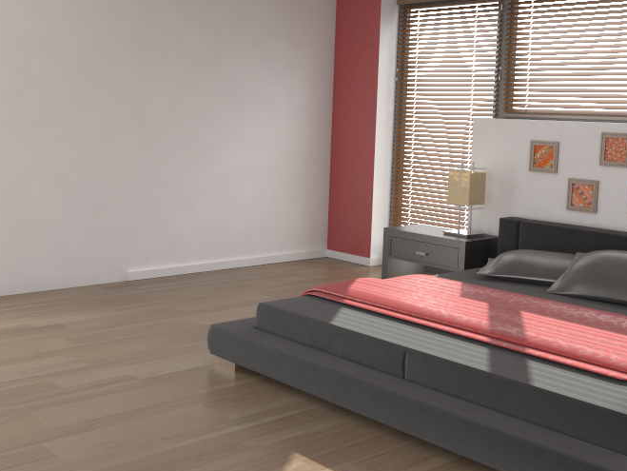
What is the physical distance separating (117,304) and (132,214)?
86 cm

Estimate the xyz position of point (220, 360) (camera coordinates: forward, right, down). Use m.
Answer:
(4.00, -0.44, 0.59)

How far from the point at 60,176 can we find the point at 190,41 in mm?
1361

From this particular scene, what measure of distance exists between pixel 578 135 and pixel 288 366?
265 cm

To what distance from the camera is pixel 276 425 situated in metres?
3.29

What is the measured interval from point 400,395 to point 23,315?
8.40 ft

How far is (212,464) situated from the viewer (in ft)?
9.56

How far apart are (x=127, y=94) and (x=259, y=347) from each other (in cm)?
259

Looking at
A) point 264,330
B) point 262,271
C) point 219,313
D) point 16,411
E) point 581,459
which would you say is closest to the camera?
point 581,459

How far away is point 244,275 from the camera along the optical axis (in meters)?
6.17

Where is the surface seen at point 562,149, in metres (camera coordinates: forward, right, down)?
(5.30, 1.56, -0.54)

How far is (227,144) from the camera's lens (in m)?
6.25

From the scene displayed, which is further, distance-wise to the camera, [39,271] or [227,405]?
[39,271]

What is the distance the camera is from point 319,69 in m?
6.77

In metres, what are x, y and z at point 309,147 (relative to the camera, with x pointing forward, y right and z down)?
(6.82, -0.03, -0.71)

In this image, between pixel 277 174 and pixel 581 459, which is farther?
pixel 277 174

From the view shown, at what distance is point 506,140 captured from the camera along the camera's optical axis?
18.4ft

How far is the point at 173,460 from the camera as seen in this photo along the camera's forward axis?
2937mm

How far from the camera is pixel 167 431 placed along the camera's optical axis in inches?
125

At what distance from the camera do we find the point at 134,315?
4.89 meters

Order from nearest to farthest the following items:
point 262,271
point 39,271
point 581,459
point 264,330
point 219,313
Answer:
point 581,459
point 264,330
point 219,313
point 39,271
point 262,271

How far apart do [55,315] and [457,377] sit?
2.61m

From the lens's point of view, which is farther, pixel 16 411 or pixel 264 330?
pixel 264 330
